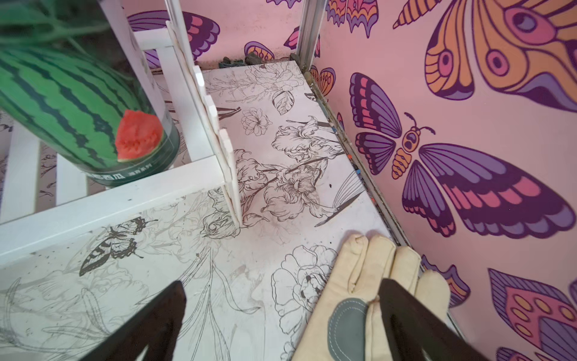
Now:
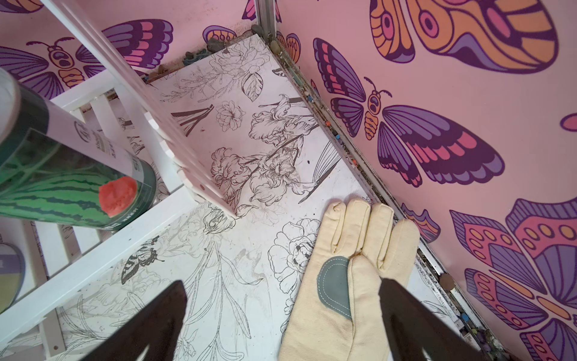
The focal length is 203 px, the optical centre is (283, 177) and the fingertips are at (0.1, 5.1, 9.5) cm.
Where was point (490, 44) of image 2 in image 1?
[574, 84]
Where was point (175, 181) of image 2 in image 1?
[202, 151]
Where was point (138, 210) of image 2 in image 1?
[151, 168]
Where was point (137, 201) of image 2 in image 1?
[155, 155]
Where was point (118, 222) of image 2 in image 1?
[122, 174]
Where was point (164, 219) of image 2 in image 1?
[180, 187]
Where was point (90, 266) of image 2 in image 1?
[65, 220]
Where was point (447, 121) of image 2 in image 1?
[504, 163]
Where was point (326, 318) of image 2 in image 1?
out of view
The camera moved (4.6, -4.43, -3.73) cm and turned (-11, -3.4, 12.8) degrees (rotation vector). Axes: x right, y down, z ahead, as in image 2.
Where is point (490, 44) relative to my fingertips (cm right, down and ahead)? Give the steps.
Match in image 1: (574, 84)
Lens distortion: small
With the camera's turn undone = (574, 84) rotated by (11, 3.4, -12.8) degrees = (628, -67)
Shift in x = 628 - 490 = 138 px
Pixels from centre = 628 - 283 = 345 px
Depth = (focal length × move right - pixels from centre × move ahead) / shift = (203 × 4.6 - 345 × (-3.73)) / 138 = (933.8 - (-1286.85)) / 138 = 2220.65 / 138 = 16.1 cm
Right of the camera ≈ 16.5 cm
Down from the camera ≈ -9.9 cm
From the fingertips = (right, down, depth) - fingertips = (16.5, -9.9, 16.1) - (0.1, 5.1, 9.5) = (16.4, -15.0, 6.6) cm
Would the fingertips close on that exact spot? no
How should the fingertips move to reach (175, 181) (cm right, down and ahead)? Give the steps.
Match in image 1: (202, 151)
Lens distortion: small
With the camera's turn undone = (202, 151) rotated by (11, 3.4, -12.8) degrees = (205, 129)
Shift in y = 129 - 181 = -52 px
Pixels from centre = 129 - 177 = -48 px
Depth = (focal length × move down - pixels from centre × move ahead) / shift = (203 × (-4.43) - (-48) × (-3.73)) / (-52) = (-899.29 - 179.04) / (-52) = -1078.33 / (-52) = 20.7 cm
Right of the camera = (x - centre x) × depth / focal length = (175 - 283) × 20.7 / 203 = -11.0 cm
Down from the camera = (y - centre y) × depth / focal length = (181 - 177) × 20.7 / 203 = 0.4 cm
From the fingertips = (right, down, depth) - fingertips = (-11.0, 0.4, 20.7) - (0.1, 5.1, 9.5) = (-11.1, -4.7, 11.2) cm
Would the fingertips close on that exact spot? no
